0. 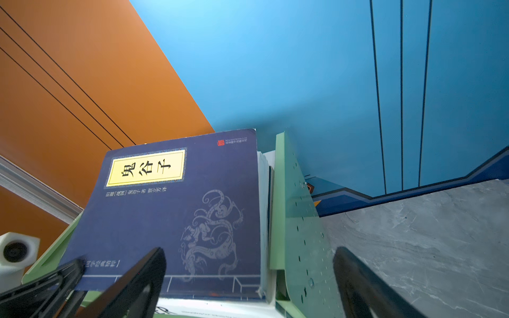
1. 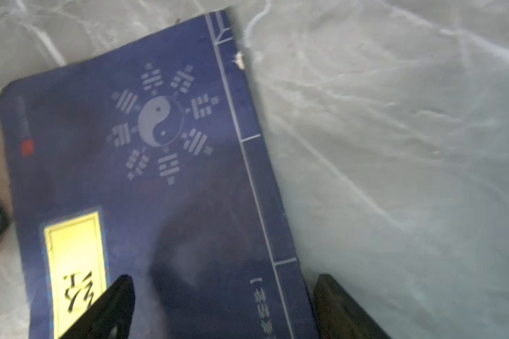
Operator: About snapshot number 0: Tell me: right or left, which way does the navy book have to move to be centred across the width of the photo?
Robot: right
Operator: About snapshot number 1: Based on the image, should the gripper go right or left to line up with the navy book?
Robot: left
